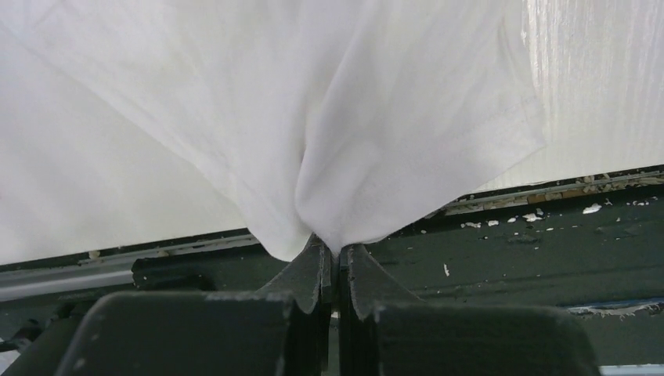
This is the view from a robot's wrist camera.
estimated depth of the surface at (615,98): 4.8 in
the surface at (553,23)/the surface at (46,326) farther from lens: the surface at (46,326)
deeper of the surface at (554,74) and the surface at (626,277): the surface at (626,277)
line length the surface at (626,277) to the surface at (553,23): 5.3 in
camera range to the surface at (217,45): 5.1 in
